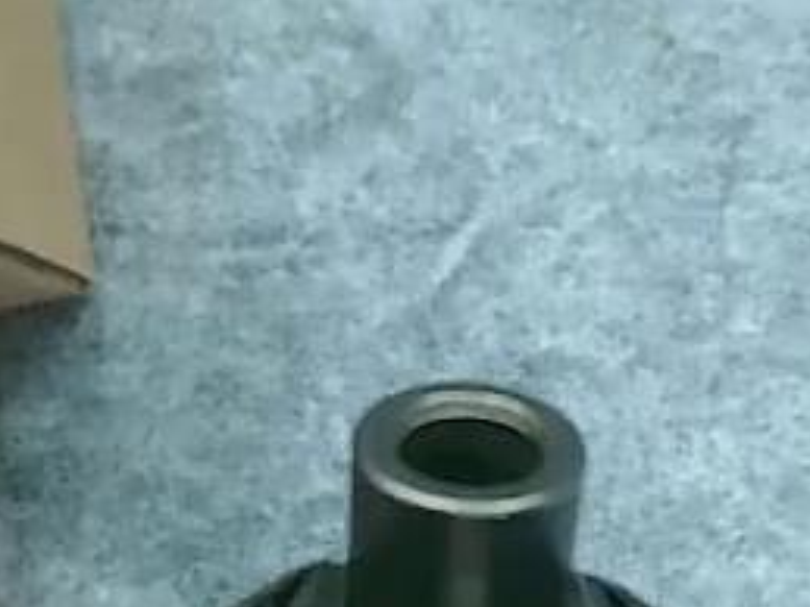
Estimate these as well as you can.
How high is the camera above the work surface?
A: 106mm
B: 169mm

B

